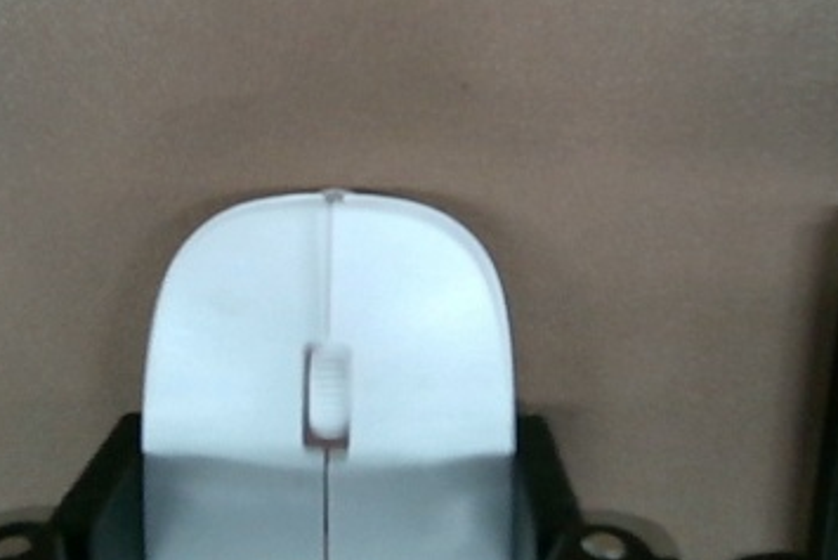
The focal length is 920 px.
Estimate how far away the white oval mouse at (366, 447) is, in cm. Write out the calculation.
Real span ≈ 5.5 cm
Endpoints: (145, 447), (513, 447)
Span in pixels = 513 - 145 = 368 px
Depth = focal length × real span / span in pixels = 920 × 5.5 / 368 = 13.8 cm
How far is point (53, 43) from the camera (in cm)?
14.2
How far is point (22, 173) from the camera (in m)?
0.146
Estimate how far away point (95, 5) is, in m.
0.141
